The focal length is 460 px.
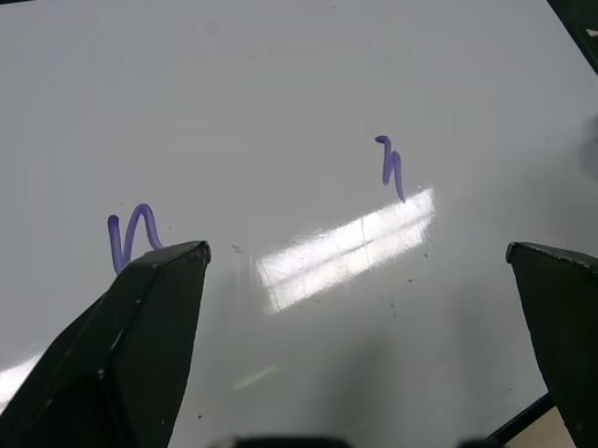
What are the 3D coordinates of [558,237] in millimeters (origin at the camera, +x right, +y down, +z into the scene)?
(103, 6, 175)

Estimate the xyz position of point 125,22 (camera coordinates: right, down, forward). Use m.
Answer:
(-0.061, -0.071, 0.162)

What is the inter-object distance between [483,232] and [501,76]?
0.265 feet

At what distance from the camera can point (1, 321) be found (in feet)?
0.40

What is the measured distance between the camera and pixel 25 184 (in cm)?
13.6

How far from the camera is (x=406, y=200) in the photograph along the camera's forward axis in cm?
16.4

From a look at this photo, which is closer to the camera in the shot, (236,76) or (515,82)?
(236,76)

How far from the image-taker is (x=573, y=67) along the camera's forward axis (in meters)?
0.21

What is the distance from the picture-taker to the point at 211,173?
5.92 inches

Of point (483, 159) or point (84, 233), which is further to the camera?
point (483, 159)

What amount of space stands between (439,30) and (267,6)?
78 mm

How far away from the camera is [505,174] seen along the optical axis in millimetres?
180

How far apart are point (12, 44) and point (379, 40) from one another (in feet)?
0.44

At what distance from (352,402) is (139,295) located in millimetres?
85

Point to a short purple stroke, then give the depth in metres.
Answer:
(391, 166), 0.168 metres

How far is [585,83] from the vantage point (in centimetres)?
21.2

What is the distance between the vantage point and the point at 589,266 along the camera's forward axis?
0.07m

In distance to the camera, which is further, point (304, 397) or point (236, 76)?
point (236, 76)
